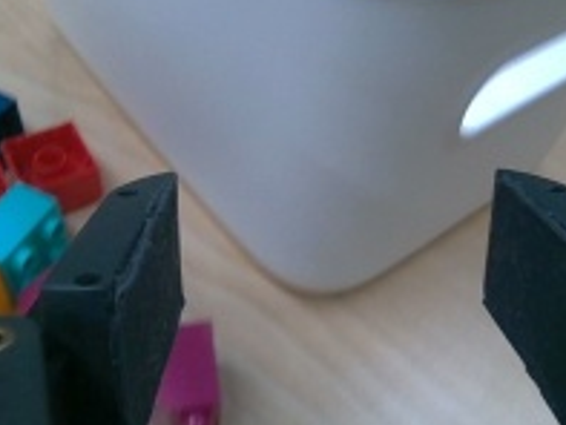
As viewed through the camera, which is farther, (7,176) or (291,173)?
(7,176)

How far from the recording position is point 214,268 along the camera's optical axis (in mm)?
257

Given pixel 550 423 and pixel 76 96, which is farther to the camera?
pixel 76 96

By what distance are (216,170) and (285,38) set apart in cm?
8.9

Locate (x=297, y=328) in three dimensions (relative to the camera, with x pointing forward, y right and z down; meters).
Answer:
(0.244, 0.006, 0.044)

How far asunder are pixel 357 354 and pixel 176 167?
112 millimetres

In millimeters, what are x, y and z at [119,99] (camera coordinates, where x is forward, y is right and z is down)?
(296, -78, -55)

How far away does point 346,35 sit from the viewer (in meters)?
0.14

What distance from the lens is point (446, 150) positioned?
198 mm

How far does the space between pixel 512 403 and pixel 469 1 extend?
162 millimetres

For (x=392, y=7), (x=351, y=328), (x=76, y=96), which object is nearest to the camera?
(x=392, y=7)

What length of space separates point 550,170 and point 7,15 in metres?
0.31

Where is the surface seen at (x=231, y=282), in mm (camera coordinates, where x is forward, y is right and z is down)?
(254, -21, 28)

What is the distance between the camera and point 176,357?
7.78 inches

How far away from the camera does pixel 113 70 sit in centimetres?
28.3

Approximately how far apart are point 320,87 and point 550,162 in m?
0.20

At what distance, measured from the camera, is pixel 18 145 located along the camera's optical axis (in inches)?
10.09

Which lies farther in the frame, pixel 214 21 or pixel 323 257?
pixel 323 257

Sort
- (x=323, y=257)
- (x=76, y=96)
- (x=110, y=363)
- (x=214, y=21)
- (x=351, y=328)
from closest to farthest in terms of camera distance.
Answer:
(x=110, y=363) < (x=214, y=21) < (x=323, y=257) < (x=351, y=328) < (x=76, y=96)

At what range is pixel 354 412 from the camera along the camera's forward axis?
8.90 inches

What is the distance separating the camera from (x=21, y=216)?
0.740 feet

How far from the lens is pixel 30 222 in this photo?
22.4cm

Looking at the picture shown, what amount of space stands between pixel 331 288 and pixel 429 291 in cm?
4.5
